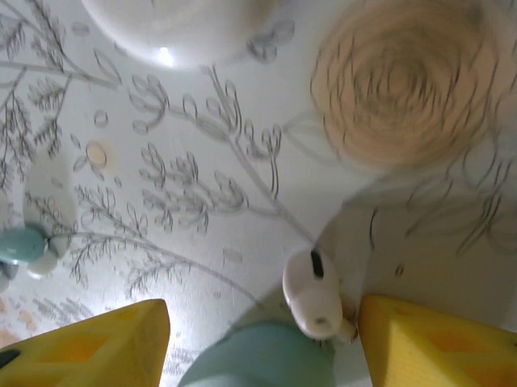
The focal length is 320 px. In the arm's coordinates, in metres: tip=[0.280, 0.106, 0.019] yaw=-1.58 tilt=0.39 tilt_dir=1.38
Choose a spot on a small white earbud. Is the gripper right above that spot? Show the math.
Small white earbud: pixel (309, 280)
Spot straight below the gripper: (276, 292)
Error right in the image ~ 0.013 m
Error up in the image ~ 0.015 m
Image right, in the arm's axes = (cos(yaw), sin(yaw)) = (cos(-1.58), sin(-1.58)) = (-0.009, -1.000)
Image up, in the arm's axes = (-sin(yaw), cos(yaw)) = (1.000, -0.009)
Move = error right * image right + error up * image up = 0.013 * (-0.009, -1.000) + 0.015 * (1.000, -0.009) = (0.015, -0.013) m
Target = tip + move = (0.280, 0.106) + (0.015, -0.013) = (0.295, 0.093) m
Length of the move = sqrt(0.015**2 + (-0.013)**2) = 0.01985 m
Lined up (within 0.02 m)? 0.01985 < 0.02, so yes
